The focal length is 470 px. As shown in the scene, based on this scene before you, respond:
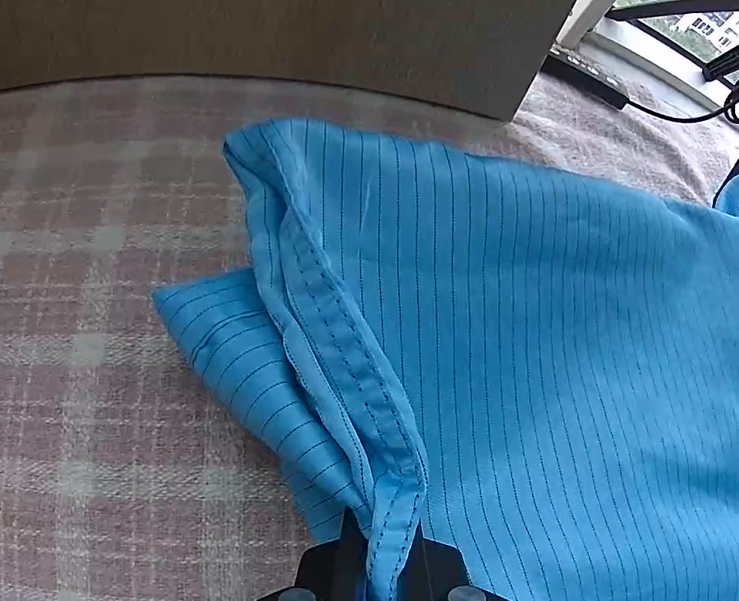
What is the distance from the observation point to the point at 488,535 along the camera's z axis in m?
0.118

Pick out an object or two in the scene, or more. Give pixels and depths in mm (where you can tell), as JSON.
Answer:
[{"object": "light blue pinstriped garment", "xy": [583, 360], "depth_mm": 149}, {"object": "pink checked blanket", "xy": [5, 320]}]

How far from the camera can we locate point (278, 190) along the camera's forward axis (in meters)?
0.126

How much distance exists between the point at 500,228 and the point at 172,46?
17.6cm

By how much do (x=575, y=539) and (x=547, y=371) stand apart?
0.055m

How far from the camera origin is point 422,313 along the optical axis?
0.138 meters

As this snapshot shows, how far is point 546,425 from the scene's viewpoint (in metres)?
0.138

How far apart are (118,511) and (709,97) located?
0.516m

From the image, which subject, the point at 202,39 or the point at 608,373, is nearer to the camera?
the point at 608,373

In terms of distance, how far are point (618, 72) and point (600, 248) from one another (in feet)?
0.731

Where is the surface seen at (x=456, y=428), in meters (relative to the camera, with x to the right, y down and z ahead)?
(0.025, 0.037, 0.132)

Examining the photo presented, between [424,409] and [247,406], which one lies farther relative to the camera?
[424,409]

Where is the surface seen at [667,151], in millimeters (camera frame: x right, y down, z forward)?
(189, -105, 254)

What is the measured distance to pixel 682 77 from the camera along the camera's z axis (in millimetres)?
323

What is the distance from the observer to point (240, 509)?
0.410 ft

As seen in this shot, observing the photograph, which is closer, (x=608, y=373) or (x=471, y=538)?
(x=471, y=538)

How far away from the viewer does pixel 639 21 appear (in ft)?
1.018

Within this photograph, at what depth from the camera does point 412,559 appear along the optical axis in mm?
83
